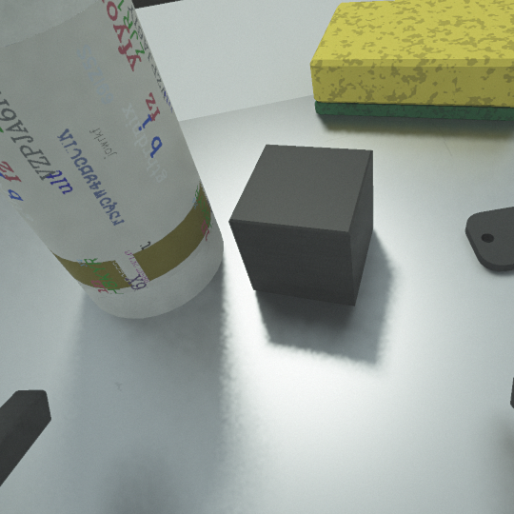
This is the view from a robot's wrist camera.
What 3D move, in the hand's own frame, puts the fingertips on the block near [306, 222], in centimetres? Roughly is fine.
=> Right 1 cm, up 4 cm and forward 3 cm.
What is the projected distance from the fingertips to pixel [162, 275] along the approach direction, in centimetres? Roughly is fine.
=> 4 cm.
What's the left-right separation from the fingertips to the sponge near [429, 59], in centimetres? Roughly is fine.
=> Right 6 cm.
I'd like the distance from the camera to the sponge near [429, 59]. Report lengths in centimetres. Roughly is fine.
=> 18 cm.
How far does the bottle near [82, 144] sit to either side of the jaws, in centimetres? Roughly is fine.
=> Left 5 cm.
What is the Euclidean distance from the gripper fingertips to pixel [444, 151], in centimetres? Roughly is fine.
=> 13 cm.
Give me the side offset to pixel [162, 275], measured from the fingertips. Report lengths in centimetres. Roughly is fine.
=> Left 4 cm.
